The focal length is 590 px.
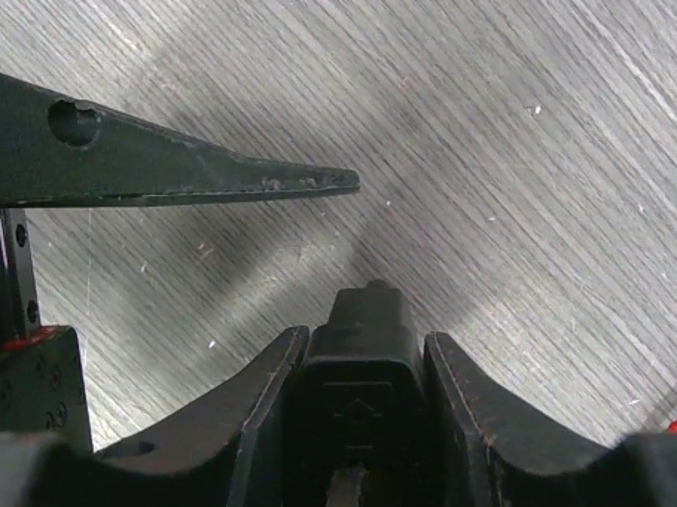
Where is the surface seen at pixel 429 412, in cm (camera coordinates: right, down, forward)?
(1.6, 2.9, 10.3)

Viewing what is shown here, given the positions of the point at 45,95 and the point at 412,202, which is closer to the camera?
the point at 45,95

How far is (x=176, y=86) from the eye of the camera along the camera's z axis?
184 mm

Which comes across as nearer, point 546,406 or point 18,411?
point 18,411

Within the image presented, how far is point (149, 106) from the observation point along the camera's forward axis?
0.613 feet

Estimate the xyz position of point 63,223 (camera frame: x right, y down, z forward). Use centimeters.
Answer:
(-9.1, -1.0, 20.0)

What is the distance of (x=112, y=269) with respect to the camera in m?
0.20

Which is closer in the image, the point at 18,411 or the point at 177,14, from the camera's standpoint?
the point at 18,411

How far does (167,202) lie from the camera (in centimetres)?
12.0

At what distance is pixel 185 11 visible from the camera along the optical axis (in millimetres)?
179

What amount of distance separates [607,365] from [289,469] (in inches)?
5.03

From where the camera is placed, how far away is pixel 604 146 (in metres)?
0.17

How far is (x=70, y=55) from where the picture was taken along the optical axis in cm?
18.6

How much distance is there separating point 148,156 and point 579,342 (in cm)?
14.4

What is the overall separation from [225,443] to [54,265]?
0.503 ft

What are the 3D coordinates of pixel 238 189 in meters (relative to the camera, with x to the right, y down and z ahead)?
(-0.021, -0.014, 0.129)

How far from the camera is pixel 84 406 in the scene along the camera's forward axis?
16.2 cm

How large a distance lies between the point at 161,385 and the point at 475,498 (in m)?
0.16

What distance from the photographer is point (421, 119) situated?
0.18 meters

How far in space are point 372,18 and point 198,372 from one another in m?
0.13

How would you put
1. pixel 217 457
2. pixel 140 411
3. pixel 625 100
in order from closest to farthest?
pixel 217 457, pixel 625 100, pixel 140 411

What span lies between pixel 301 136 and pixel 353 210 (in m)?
0.03

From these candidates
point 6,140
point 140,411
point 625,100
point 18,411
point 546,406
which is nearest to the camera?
point 6,140
